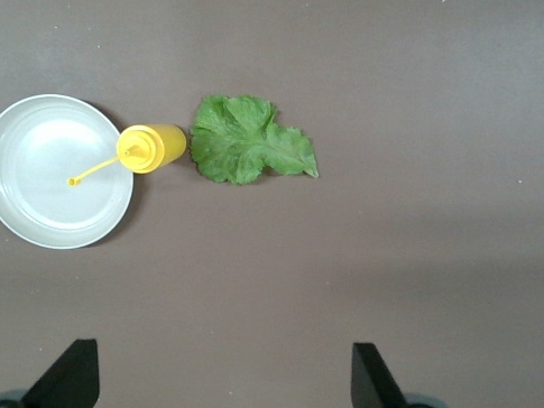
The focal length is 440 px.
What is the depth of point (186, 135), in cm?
56.1
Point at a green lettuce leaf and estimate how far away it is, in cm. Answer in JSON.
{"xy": [238, 139], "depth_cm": 55.0}
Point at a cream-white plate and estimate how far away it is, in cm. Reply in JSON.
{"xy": [48, 137], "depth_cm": 56.0}
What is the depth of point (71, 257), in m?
0.592
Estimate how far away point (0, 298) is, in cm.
60.5
